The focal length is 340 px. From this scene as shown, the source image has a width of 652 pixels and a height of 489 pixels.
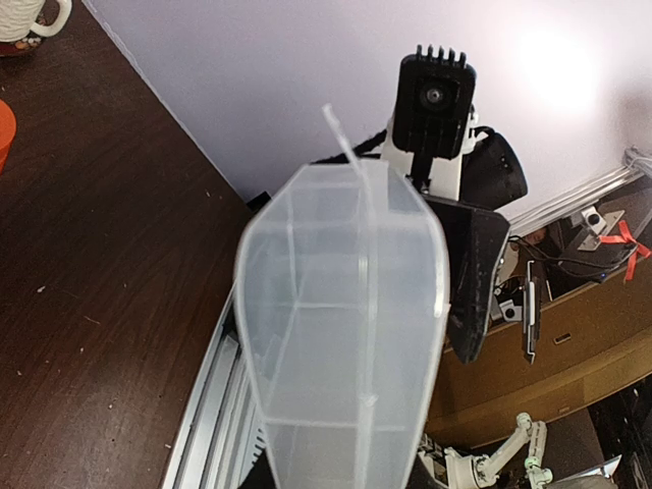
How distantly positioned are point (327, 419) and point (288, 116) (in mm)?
558

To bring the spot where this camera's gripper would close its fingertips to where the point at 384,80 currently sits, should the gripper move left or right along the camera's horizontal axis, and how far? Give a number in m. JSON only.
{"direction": "right", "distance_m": 0.078}

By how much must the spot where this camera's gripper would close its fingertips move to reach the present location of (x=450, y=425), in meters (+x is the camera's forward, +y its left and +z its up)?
(2.255, -0.898, -1.277)

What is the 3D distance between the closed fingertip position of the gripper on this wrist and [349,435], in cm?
3.3

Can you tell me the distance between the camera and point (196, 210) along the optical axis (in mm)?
457

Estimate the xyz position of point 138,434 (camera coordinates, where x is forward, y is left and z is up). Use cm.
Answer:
(24.4, 17.7, -16.2)

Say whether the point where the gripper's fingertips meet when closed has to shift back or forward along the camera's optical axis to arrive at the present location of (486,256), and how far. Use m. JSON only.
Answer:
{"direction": "forward", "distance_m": 0.052}

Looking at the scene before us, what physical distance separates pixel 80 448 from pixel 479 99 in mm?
692

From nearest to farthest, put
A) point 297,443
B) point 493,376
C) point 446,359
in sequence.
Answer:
point 297,443
point 493,376
point 446,359

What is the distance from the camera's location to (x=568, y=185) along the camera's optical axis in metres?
0.578

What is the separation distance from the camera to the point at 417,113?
0.490 feet

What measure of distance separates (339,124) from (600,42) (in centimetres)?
51.7

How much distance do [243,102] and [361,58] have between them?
0.686 ft

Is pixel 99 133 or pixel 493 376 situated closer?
pixel 99 133

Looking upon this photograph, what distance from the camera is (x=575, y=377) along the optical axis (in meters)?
2.007

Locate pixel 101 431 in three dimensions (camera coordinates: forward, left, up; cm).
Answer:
(21.6, 19.7, -14.8)

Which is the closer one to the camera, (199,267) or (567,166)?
(199,267)

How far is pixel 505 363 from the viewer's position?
241.6cm

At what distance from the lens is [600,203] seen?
0.571m

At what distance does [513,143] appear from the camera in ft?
1.789

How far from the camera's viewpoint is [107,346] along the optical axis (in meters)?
0.260

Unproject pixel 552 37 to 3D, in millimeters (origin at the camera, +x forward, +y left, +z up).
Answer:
(423, -370, 370)

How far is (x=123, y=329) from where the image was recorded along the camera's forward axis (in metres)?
0.284

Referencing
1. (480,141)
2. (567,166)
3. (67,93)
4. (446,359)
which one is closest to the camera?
(480,141)

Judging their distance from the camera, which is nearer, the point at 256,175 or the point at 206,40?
the point at 206,40

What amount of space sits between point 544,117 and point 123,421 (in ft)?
2.430

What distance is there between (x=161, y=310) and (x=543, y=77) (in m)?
0.674
